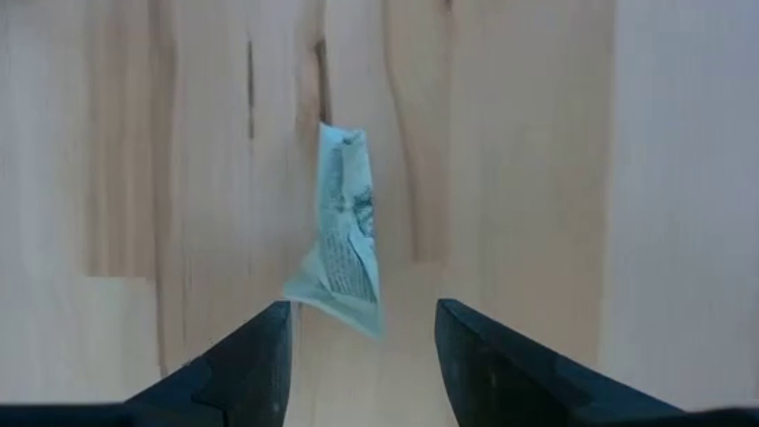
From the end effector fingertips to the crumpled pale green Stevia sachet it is 0.8 in.
